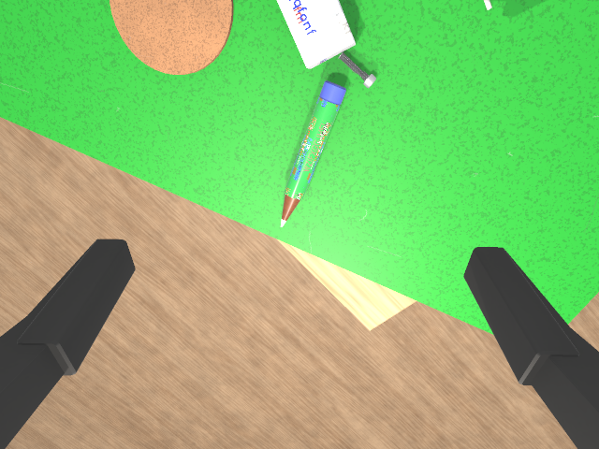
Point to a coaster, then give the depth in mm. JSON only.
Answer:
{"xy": [174, 32], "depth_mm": 277}

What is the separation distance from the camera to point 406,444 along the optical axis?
4.251ft

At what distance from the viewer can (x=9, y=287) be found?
1309 millimetres

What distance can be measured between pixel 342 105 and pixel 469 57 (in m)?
0.095

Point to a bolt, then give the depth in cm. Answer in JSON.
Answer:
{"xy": [357, 70], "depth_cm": 26.5}

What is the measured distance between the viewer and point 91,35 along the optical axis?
29.2 cm

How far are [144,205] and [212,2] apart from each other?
3.026 ft

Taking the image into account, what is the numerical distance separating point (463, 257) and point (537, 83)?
14.4cm

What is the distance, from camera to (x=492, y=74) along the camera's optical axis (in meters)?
0.258

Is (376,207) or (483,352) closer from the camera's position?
(376,207)

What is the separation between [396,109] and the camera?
0.909 ft

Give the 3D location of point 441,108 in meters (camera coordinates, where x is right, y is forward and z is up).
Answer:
(0.107, 0.272, 0.088)

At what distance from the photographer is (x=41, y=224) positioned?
117.7 centimetres

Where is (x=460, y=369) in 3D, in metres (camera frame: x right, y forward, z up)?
(0.506, 1.133, -0.456)

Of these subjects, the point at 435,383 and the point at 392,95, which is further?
the point at 435,383

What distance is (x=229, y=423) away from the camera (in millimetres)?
1402

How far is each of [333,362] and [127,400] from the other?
34.57 inches

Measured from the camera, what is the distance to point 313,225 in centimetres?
32.5

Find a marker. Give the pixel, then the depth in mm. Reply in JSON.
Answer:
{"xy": [312, 146], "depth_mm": 280}

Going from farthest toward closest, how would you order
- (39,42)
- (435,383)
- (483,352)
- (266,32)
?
1. (435,383)
2. (483,352)
3. (39,42)
4. (266,32)
